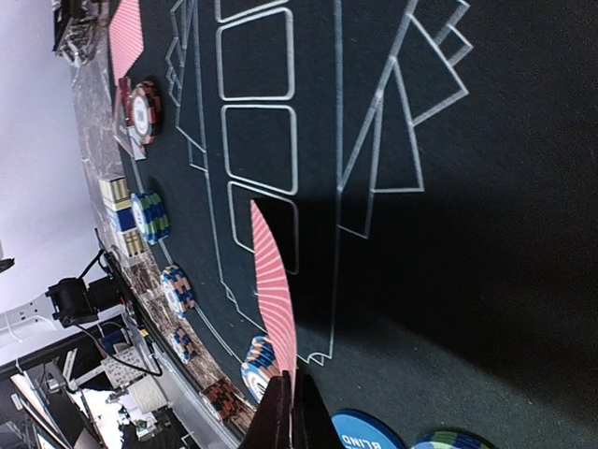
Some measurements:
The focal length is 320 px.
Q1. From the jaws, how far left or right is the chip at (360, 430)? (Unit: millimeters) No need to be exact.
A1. right by 33 millimeters

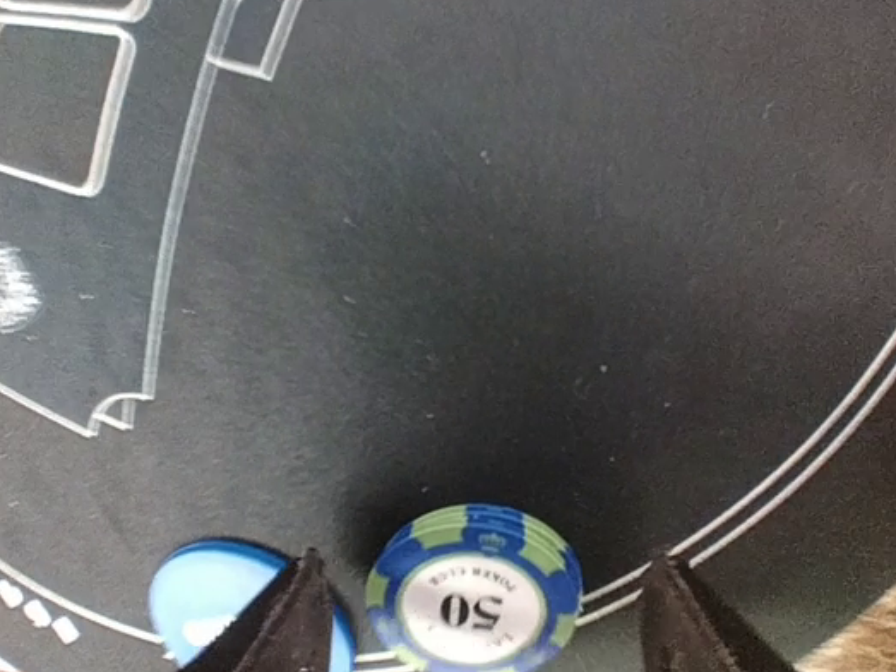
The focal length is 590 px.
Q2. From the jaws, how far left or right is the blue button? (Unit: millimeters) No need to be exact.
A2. left by 56 millimeters

